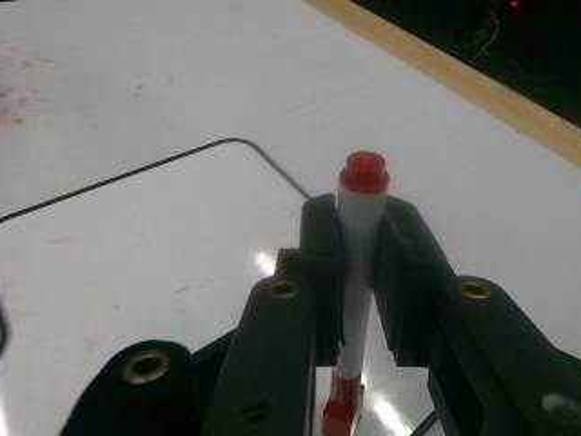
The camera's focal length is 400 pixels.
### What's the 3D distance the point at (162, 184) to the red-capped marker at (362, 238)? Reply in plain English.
The red-capped marker at (362, 238) lies at a distance from the point at (162, 184) of about 7.0 inches.

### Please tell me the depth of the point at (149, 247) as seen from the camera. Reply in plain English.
The z-distance from the camera to the point at (149, 247) is 8.2 inches.

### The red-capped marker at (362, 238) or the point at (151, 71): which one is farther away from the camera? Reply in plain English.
When the red-capped marker at (362, 238) and the point at (151, 71) are compared by camera distance, the farther is the point at (151, 71).

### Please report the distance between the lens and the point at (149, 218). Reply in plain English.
The range from the camera to the point at (149, 218) is 8.8 inches.

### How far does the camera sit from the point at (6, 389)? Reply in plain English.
Along the camera's viewing axis, the point at (6, 389) is 6.3 inches out.

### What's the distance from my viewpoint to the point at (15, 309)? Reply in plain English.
The z-distance from the camera to the point at (15, 309) is 7.2 inches.

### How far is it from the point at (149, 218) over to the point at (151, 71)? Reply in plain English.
The point at (151, 71) lies at a distance from the point at (149, 218) of about 6.5 inches.

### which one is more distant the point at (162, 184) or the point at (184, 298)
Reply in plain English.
Of the point at (162, 184) and the point at (184, 298), the camera is farther from the point at (162, 184).

